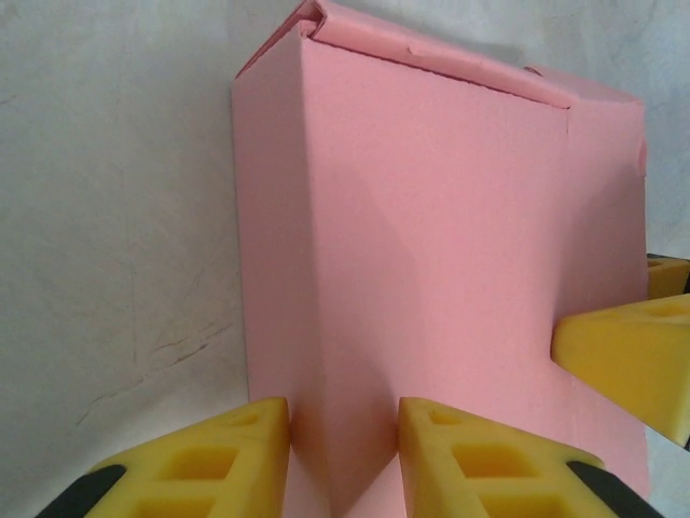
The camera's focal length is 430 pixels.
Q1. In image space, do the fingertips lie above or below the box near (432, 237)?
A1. below

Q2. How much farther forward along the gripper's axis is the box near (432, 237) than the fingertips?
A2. 0.024 m

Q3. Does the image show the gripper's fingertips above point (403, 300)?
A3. no

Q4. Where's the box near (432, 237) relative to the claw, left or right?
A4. right

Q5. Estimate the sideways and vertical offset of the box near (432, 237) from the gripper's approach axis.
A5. 0.021 m to the right, 0.033 m up

